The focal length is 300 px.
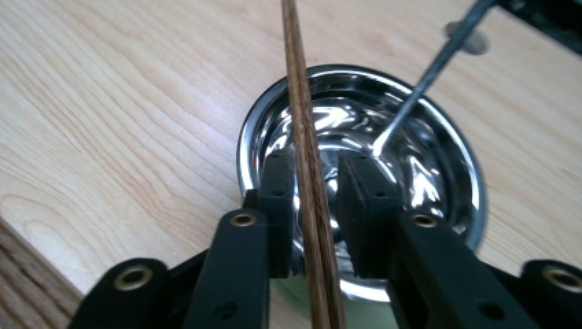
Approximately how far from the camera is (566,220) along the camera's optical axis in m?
0.230

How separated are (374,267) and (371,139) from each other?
0.438ft

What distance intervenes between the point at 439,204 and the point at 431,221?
119mm

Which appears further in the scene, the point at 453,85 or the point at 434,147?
the point at 453,85

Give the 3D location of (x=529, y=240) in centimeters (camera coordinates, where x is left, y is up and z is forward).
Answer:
(-17.5, -5.5, 21.6)

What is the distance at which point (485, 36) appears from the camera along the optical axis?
317 millimetres

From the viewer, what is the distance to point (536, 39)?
0.333 meters

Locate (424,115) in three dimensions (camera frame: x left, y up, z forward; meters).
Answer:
(-0.085, 0.031, 0.186)

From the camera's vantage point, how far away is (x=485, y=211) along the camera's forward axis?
0.158 m

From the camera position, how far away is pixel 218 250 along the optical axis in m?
0.062

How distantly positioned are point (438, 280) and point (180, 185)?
0.165m

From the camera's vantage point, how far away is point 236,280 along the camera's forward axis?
0.177 feet

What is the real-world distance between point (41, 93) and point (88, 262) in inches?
4.81

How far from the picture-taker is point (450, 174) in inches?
6.99

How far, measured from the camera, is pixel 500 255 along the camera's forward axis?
0.677 ft

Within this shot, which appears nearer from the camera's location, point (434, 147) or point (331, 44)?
point (434, 147)

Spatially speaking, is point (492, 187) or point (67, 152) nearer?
point (67, 152)

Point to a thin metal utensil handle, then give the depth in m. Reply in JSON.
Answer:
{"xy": [426, 74], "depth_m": 0.183}
